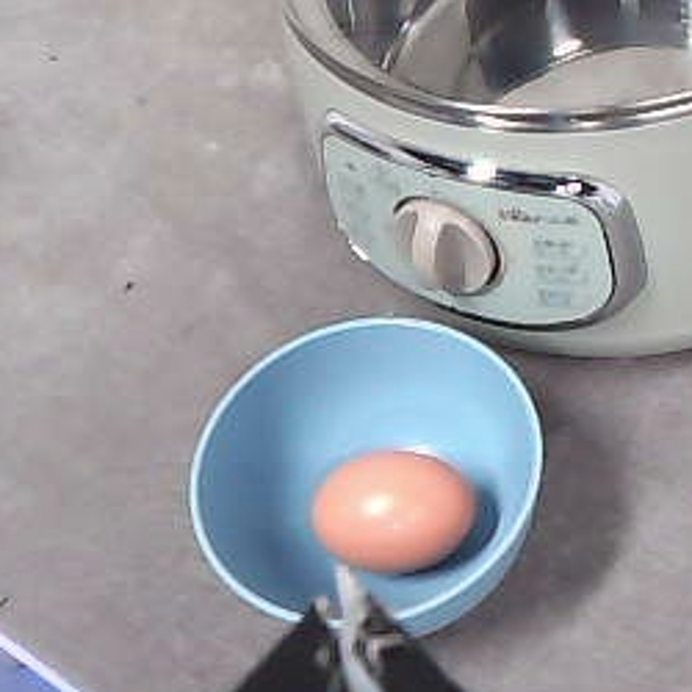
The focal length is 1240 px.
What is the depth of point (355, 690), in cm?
11.0
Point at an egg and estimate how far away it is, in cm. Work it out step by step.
Pixel: (391, 513)
Opposite edges: (311, 512), (474, 512)
Span in the image = 474 - 311 = 163 px
Physical span ≈ 5.8 cm
Depth = focal length × physical span / span in the image = 1240 × 5.8 / 163 = 44.1 cm
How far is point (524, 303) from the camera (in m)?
0.43
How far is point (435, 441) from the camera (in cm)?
46.1
